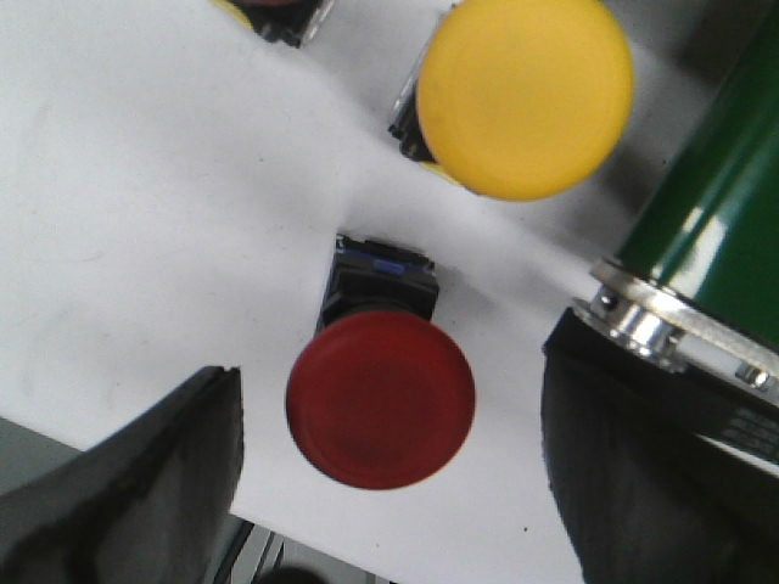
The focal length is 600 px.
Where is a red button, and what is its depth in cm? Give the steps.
Position in the image: (382, 394)
Edge pixels: (287, 400), (474, 400)
Size in pixels = 474 - 287 = 187 px
Actual size ≈ 3.7 cm
Distance from the camera = focal length * actual size / size in pixels = 600 * 3.7 / 187 = 11.9 cm
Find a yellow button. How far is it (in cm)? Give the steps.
Position in the image: (526, 82)
Edge pixels: (418, 100), (631, 100)
Size in pixels = 631 - 418 = 213 px
Actual size ≈ 3.8 cm
Distance from the camera = focal length * actual size / size in pixels = 600 * 3.8 / 213 = 10.7 cm
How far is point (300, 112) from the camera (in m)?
0.176
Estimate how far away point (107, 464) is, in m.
0.077
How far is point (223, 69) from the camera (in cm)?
17.2
